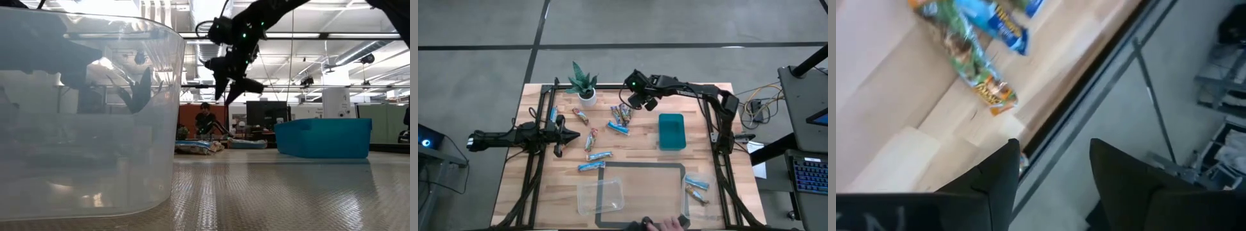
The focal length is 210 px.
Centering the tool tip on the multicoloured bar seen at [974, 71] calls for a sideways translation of seven centimetres to the left.
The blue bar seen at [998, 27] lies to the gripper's left.
